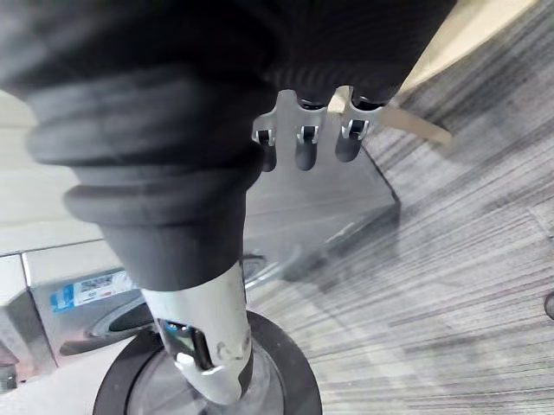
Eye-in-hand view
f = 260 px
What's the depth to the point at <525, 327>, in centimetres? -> Its depth is about 50.2 centimetres.
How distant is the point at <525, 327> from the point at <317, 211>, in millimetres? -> They're about 476 millimetres apart.
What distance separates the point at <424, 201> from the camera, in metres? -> Around 0.594 metres.
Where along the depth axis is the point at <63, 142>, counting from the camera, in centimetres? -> That's 4.3 centimetres.
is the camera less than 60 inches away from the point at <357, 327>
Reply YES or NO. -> YES
